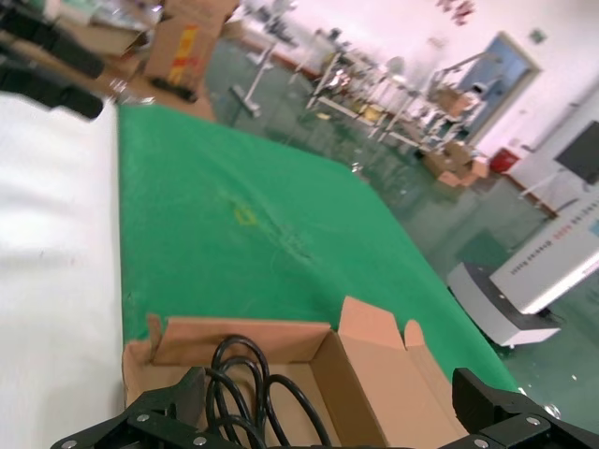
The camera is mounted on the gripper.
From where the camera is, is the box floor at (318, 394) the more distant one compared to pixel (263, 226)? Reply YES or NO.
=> NO
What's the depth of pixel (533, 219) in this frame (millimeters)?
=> 5229
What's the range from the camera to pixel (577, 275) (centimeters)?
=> 193.8
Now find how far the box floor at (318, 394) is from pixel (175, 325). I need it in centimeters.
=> 17.5
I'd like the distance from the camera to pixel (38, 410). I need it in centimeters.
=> 25.6
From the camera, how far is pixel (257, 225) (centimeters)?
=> 54.9
